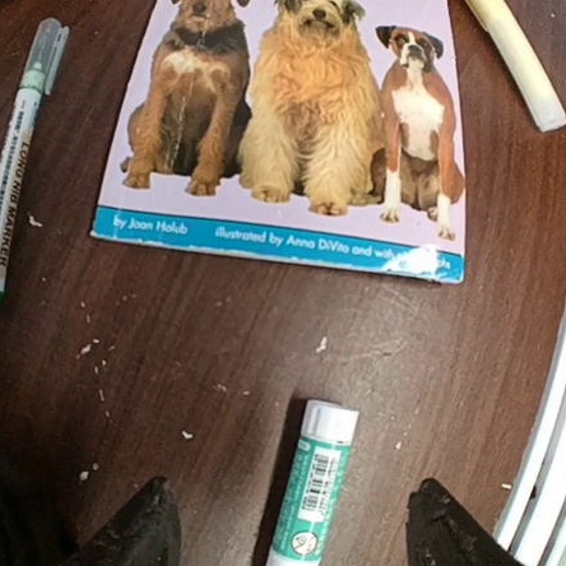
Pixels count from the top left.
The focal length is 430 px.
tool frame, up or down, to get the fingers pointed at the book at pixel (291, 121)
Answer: up
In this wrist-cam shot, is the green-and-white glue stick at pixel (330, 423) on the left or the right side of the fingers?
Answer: right
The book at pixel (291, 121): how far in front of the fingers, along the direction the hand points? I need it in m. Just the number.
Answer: 0.118
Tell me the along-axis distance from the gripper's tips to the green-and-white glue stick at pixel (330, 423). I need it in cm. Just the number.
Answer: 4.9
